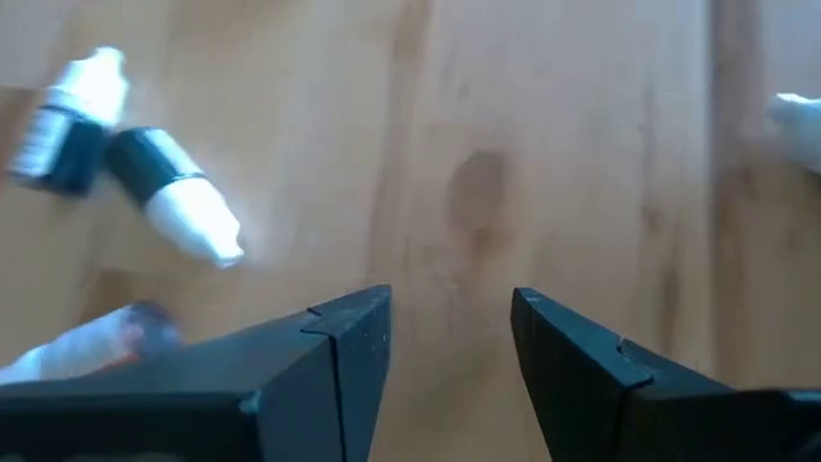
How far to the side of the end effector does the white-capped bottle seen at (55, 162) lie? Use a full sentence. To be in line with the white-capped bottle seen at (55, 162), the fingertips should slide 4.4 inches to the left.
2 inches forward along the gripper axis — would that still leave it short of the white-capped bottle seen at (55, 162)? no
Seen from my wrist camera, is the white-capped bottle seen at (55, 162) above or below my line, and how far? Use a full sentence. In tool coordinates, the vertical delta from the gripper's pointing axis to the white-capped bottle seen at (55, 162) is 1.3 inches up.
